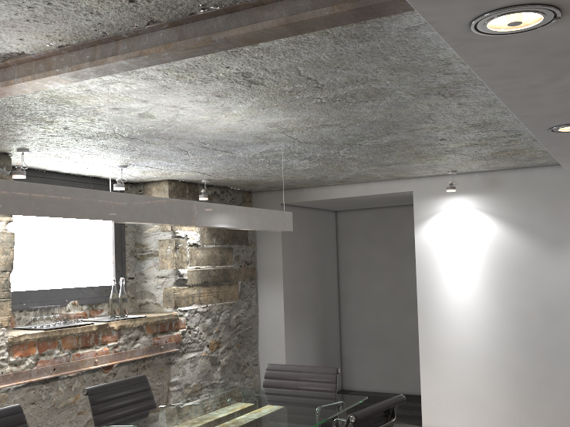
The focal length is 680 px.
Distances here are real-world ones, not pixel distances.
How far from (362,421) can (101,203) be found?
141 cm

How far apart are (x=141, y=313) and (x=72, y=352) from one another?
112 cm

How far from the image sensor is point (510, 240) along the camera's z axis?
5612 mm

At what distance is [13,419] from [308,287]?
4285 mm

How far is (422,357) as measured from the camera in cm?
588

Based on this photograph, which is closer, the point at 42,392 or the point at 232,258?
the point at 42,392

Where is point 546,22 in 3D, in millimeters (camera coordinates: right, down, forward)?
(629, -459, 1698)

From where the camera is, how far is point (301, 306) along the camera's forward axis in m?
6.84

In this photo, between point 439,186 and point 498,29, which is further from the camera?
point 439,186

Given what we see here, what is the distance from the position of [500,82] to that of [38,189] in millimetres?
1559

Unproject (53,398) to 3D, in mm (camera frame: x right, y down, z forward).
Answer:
(-1455, 1162, 4204)

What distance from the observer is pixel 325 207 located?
23.8 feet

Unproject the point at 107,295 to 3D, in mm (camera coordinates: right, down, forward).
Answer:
(-1383, 640, 5256)

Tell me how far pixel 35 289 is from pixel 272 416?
2.22 m

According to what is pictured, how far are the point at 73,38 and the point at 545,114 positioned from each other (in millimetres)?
1853

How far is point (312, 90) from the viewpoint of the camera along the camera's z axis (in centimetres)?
283

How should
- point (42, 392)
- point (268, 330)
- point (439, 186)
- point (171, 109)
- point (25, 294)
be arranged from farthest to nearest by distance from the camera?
point (268, 330) > point (439, 186) > point (25, 294) > point (42, 392) > point (171, 109)

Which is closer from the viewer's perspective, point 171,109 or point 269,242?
point 171,109

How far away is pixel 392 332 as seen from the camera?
24.3 feet

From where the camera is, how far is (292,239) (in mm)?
6765

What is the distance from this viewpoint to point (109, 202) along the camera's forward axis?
257 centimetres

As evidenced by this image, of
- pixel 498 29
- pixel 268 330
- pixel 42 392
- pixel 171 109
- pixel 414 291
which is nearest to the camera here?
pixel 498 29

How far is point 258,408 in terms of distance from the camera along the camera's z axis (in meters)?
3.44
